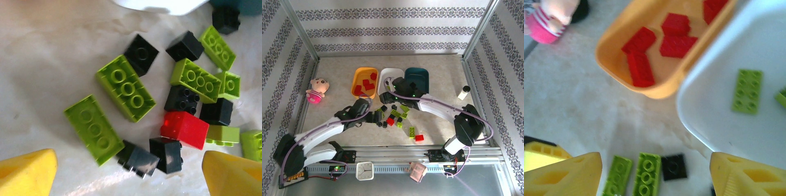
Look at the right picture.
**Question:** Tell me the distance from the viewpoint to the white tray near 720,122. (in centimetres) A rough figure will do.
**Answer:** approximately 23 centimetres

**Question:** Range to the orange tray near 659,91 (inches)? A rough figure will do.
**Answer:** approximately 9 inches

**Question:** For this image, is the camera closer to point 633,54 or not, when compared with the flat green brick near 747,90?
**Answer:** no

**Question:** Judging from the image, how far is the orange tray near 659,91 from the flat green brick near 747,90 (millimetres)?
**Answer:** approximately 122 millimetres

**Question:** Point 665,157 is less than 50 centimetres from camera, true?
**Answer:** yes

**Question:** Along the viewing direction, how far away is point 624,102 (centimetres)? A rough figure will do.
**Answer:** approximately 30 centimetres

